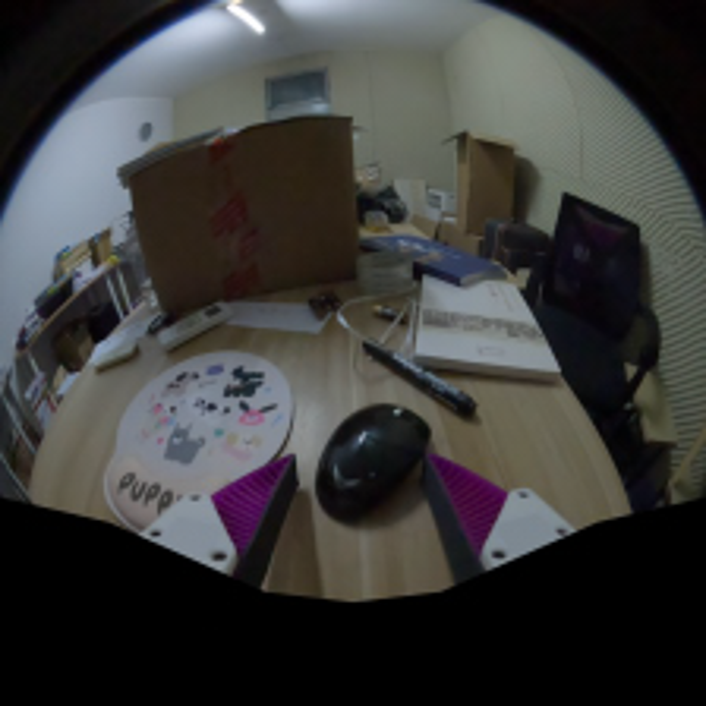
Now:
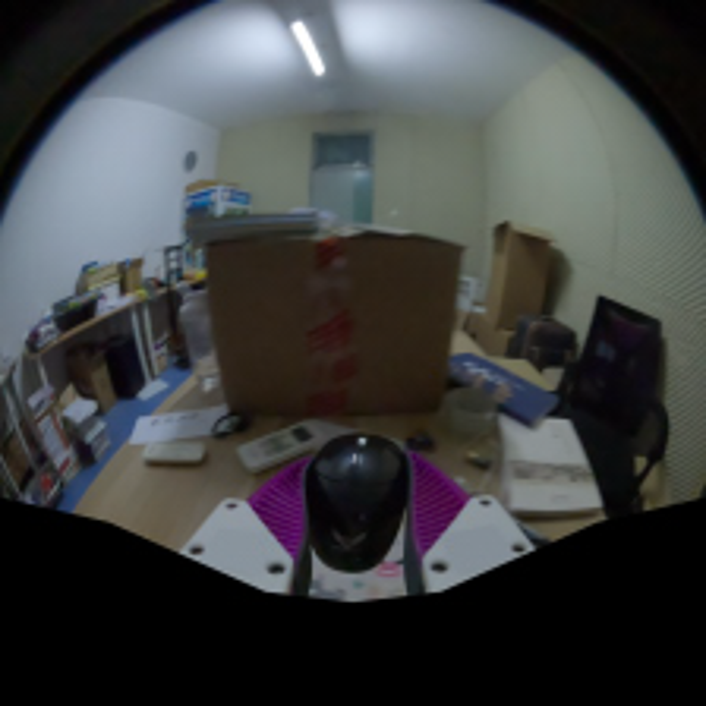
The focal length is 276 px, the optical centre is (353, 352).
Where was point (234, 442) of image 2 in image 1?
[159, 331]
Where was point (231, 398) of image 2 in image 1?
[162, 301]
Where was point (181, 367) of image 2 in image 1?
hidden
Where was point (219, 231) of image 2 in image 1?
[139, 166]
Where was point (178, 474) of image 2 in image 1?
[115, 370]
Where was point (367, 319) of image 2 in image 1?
[260, 195]
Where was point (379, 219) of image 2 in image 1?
hidden
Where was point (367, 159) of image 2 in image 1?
[323, 93]
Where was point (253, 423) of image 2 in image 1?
[181, 317]
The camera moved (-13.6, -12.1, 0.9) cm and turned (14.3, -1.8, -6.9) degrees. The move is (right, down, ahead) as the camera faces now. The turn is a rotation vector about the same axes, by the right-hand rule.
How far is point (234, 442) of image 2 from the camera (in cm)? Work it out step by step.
In image 1: (159, 331)
Lens distortion: too large to triangulate
Depth by eye ≈ 41.8 cm
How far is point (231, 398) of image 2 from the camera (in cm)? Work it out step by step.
In image 1: (162, 301)
Lens distortion: too large to triangulate
Depth by eye ≈ 46.9 cm
